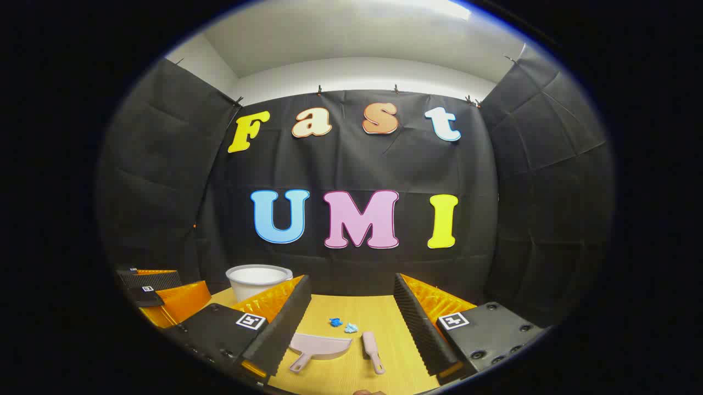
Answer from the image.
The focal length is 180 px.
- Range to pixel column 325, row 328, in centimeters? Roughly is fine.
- Roughly 48 centimeters
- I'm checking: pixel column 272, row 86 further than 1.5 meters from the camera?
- No
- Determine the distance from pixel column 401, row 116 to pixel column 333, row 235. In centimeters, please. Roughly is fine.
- Roughly 82 centimeters
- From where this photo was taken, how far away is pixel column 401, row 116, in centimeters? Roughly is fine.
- Roughly 87 centimeters
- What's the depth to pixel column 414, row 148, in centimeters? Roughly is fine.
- Roughly 84 centimeters
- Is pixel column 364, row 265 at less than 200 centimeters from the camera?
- Yes
